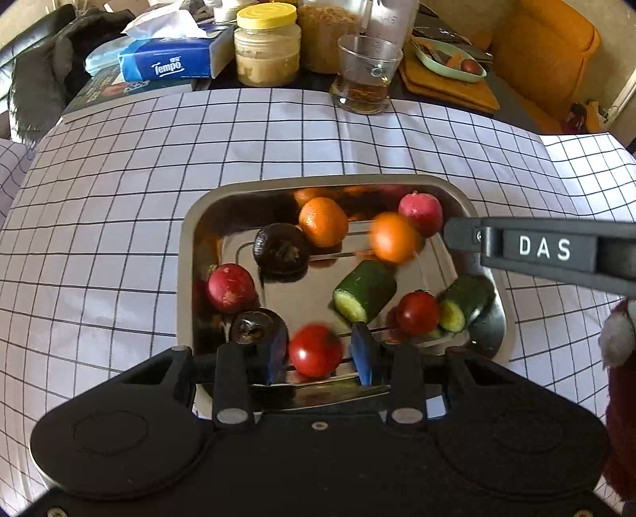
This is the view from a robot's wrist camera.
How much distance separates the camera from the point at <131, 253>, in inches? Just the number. 9.2
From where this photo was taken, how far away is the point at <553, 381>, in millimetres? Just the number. 215
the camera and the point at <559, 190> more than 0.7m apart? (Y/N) N
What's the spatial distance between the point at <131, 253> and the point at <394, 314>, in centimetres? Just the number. 24.0
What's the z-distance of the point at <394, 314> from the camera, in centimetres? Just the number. 23.4
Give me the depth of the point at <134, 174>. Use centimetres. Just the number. 27.3
